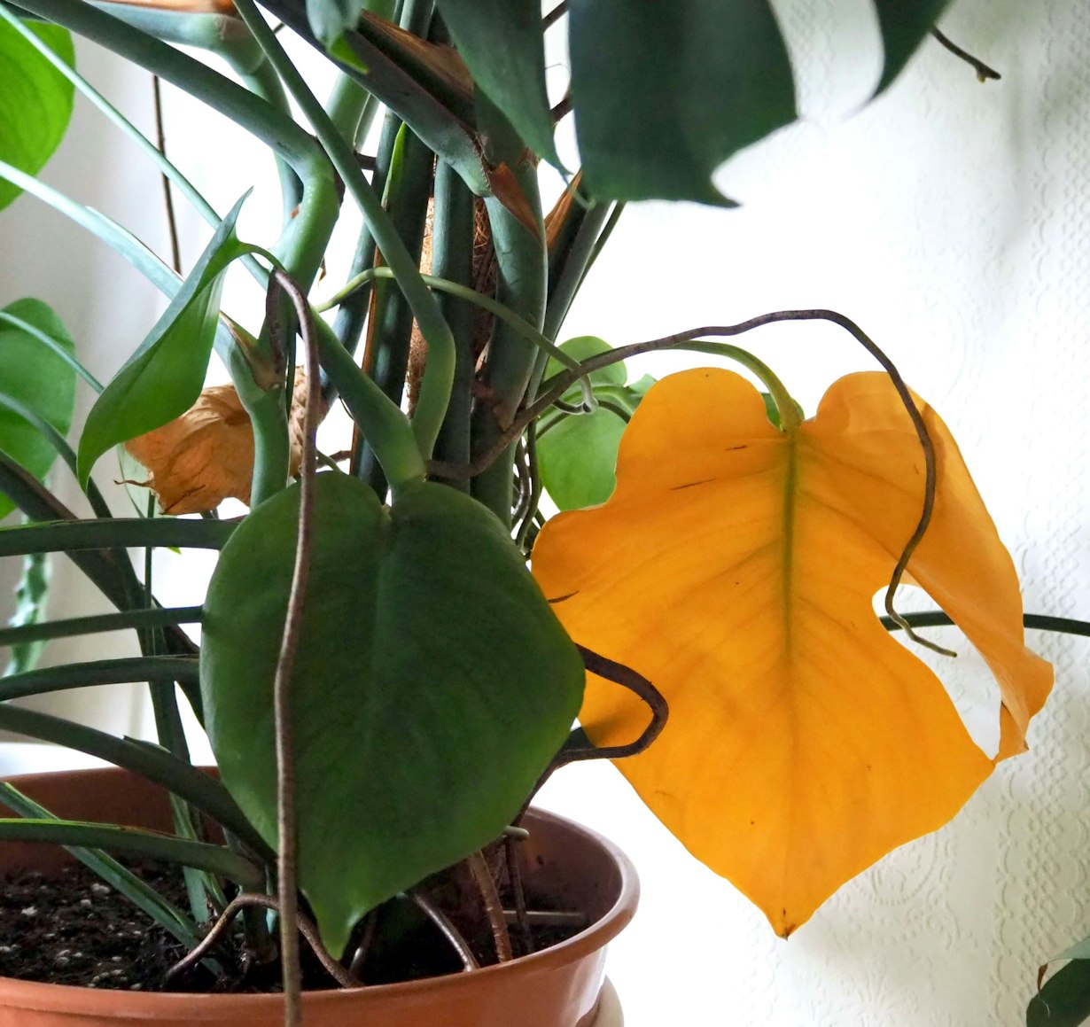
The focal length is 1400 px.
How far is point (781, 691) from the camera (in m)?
0.61
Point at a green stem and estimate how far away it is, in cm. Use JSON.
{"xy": [513, 294], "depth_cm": 59.2}
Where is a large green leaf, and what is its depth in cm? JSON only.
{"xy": [384, 686], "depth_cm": 43.8}
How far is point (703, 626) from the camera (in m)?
0.60
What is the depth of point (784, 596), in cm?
61.6
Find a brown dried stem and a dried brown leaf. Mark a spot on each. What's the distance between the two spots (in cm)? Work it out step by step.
Brown dried stem: at (264, 905), depth ≈ 55.7 cm
Dried brown leaf: at (211, 451), depth ≈ 61.2 cm
Offset in the image plane ≈ 18.6 cm
Depth offset = 61.2 − 55.7 = 5.5 cm
Total distance = √(offset in the image plane² + depth offset²) = √(18.6² + 5.5²) = 19.4 cm
